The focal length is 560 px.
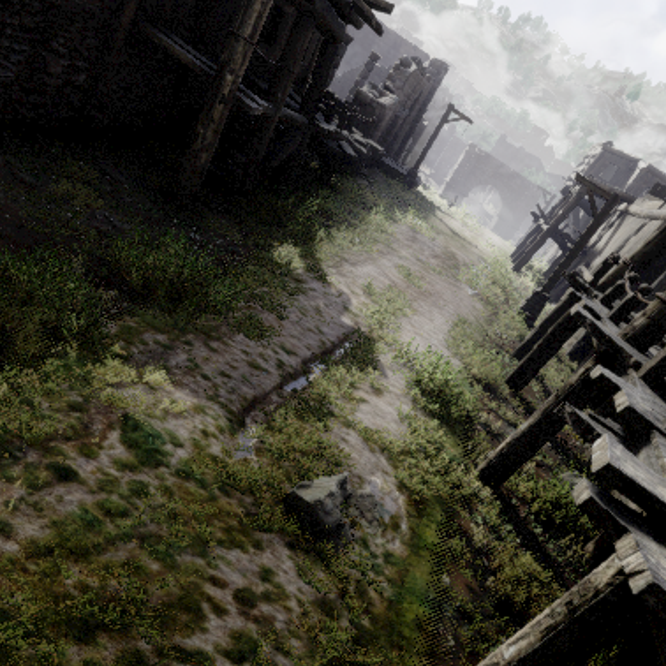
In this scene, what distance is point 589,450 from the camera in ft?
38.2

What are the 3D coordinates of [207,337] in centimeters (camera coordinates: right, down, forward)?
(-160, 10, 753)

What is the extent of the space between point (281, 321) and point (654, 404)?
555cm

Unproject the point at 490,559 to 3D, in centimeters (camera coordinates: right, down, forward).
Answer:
(203, 291, 681)

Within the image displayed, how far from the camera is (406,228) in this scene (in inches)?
822

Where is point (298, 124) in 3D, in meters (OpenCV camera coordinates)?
(-0.75, -5.03, 14.49)

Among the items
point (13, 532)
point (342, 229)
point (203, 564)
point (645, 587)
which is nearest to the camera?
point (645, 587)

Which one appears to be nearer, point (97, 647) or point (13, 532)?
point (97, 647)

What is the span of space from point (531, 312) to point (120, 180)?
507 inches

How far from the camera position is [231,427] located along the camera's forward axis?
6.22 m

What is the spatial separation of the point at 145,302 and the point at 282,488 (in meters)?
3.49

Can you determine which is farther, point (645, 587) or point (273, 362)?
point (273, 362)

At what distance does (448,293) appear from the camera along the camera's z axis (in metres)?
16.1

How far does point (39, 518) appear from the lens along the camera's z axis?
4.19 meters

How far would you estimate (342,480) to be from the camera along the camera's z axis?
19.3 ft

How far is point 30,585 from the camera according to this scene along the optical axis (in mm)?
3742

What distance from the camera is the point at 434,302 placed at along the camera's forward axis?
47.8ft

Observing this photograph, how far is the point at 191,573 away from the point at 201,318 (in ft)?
13.7

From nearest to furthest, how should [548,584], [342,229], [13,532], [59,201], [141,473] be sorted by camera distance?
[13,532], [141,473], [548,584], [59,201], [342,229]

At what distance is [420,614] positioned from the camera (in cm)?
523

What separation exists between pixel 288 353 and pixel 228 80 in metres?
5.38

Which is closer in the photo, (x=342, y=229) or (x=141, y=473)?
(x=141, y=473)

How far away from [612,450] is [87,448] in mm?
4204
